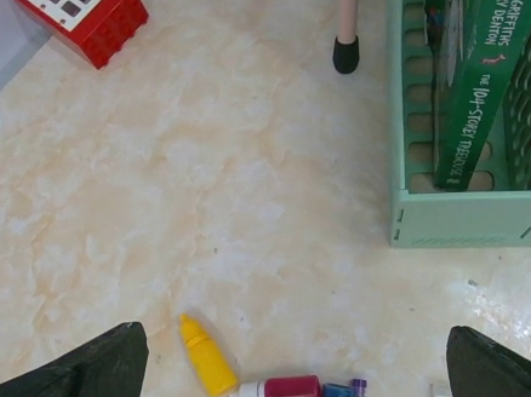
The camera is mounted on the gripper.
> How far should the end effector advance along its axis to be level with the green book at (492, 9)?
12.9 centimeters
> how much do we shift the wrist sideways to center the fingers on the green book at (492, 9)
7.8 centimeters right
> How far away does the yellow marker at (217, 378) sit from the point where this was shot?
34.6 centimeters
